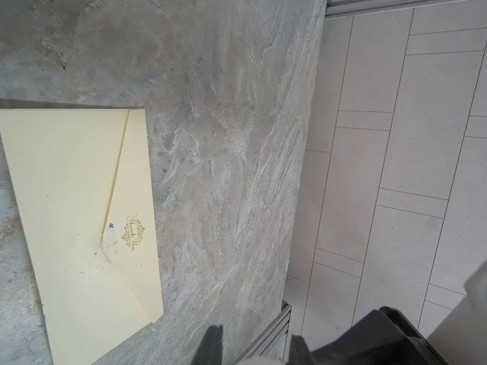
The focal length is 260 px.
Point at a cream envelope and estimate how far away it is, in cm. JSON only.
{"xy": [75, 153], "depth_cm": 20.3}
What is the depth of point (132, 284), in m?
0.270
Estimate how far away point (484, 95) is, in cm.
50.0
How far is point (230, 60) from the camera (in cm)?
34.2
